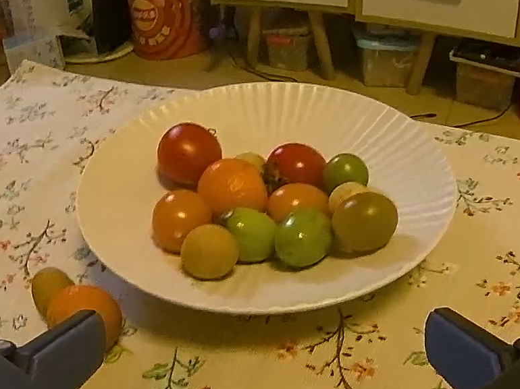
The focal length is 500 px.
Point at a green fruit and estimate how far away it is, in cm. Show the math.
Position in the image: (252, 226)
Opposite edges: (242, 207), (264, 260)
Size in pixels = sqrt((264 - 242)**2 + (260 - 207)**2) = 57 px
Actual size ~ 2.8 cm
Depth = focal length * actual size / size in pixels = 500 * 2.8 / 57 = 24.6 cm
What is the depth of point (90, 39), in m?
1.473
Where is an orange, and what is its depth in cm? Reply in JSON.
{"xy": [229, 184], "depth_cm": 26.1}
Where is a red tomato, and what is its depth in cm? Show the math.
Position in the image: (188, 147)
Opposite edges: (165, 176), (207, 129)
Size in pixels = sqrt((207 - 165)**2 + (176 - 129)**2) = 63 px
Actual size ~ 3.6 cm
Depth = focal length * actual size / size in pixels = 500 * 3.6 / 63 = 28.6 cm
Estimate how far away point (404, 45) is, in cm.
111.3
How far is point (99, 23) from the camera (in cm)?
136.8
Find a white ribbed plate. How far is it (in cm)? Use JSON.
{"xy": [255, 116], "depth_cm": 34.2}
